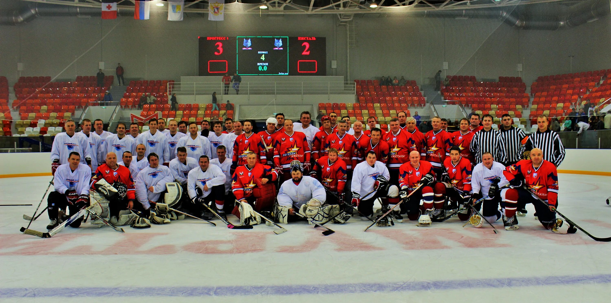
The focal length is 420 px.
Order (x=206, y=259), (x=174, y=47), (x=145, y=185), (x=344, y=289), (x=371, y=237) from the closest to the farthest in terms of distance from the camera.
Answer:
(x=344, y=289) → (x=206, y=259) → (x=371, y=237) → (x=145, y=185) → (x=174, y=47)

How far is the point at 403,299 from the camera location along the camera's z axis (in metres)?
2.46

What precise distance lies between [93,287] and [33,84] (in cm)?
1069

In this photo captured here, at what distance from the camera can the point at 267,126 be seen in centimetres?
567

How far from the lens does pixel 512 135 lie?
209 inches

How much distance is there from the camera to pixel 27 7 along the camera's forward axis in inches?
464

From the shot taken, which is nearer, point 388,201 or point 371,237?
point 371,237

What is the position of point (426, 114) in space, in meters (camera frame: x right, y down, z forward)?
(2.71, -0.83, 9.37)

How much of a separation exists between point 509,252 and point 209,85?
11513mm

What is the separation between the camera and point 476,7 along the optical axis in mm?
11633

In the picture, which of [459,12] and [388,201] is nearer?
[388,201]

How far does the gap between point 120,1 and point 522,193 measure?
13167 millimetres

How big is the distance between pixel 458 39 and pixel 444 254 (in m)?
9.76

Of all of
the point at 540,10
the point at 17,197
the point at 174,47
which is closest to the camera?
the point at 17,197

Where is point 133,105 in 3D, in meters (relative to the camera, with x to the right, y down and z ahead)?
(-4.19, -1.12, 10.20)

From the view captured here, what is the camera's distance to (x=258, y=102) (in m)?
11.8

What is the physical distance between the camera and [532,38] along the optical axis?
11023 mm

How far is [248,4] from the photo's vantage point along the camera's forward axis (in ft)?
47.8

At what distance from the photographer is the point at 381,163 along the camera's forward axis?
520 centimetres

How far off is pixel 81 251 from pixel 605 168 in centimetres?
1103

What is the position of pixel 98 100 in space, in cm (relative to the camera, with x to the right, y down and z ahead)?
(-542, -134, 1093)

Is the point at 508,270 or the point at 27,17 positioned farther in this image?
the point at 27,17

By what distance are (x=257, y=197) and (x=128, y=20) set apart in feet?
35.2
